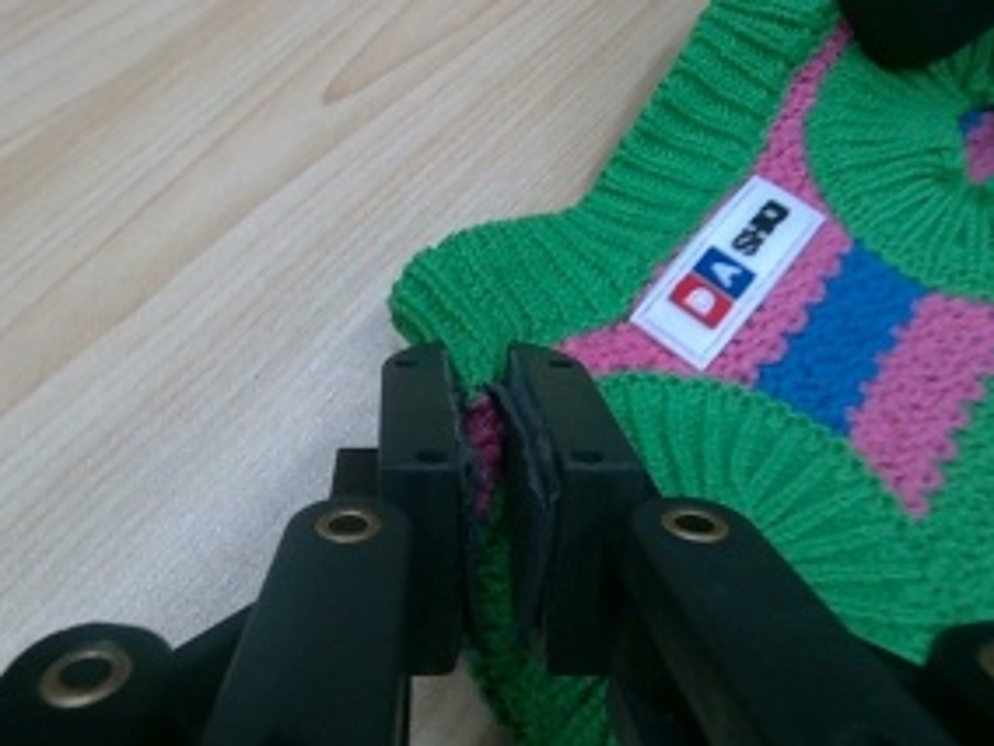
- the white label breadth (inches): 0.5
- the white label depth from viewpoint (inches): 4.4
